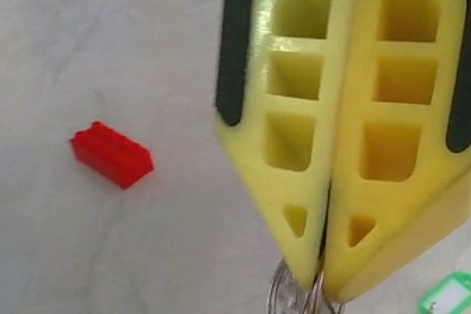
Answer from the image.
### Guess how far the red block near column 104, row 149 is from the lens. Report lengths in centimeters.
About 42.7 cm.

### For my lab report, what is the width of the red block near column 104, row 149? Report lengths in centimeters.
The red block near column 104, row 149: about 3.4 cm.

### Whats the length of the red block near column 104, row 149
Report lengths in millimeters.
Probably 64 mm.

